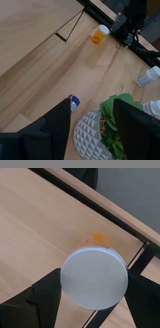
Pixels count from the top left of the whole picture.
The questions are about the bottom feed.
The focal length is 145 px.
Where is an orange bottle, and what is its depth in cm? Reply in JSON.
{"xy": [94, 277], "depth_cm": 9.5}
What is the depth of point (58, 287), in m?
0.090
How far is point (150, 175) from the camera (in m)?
1.039
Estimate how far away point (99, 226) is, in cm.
17.0
